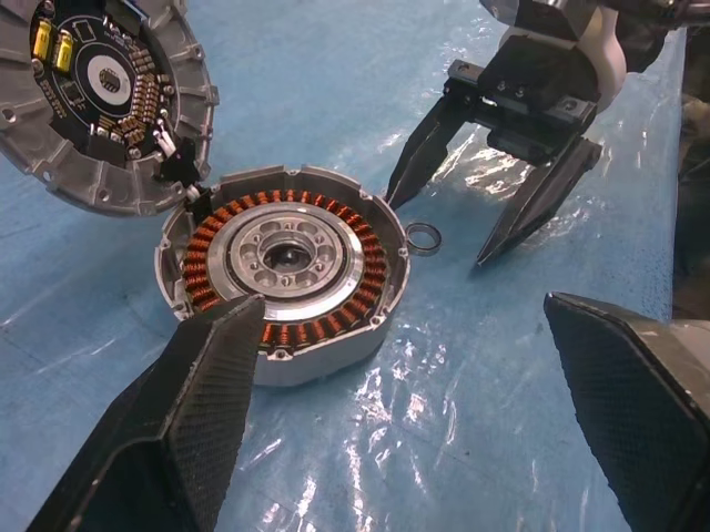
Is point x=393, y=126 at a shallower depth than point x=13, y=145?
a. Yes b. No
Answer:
b.
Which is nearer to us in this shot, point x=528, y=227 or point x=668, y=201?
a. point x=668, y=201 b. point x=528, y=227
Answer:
b.
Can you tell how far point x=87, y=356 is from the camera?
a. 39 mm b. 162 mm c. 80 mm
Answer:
b.
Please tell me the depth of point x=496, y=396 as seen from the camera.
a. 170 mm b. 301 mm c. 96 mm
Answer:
a.
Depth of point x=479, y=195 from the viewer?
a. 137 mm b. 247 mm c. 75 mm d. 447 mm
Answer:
b.
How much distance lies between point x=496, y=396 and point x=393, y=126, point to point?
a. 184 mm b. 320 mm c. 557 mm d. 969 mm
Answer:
a.
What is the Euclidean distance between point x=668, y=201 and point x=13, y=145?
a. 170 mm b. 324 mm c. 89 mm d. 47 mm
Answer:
b.
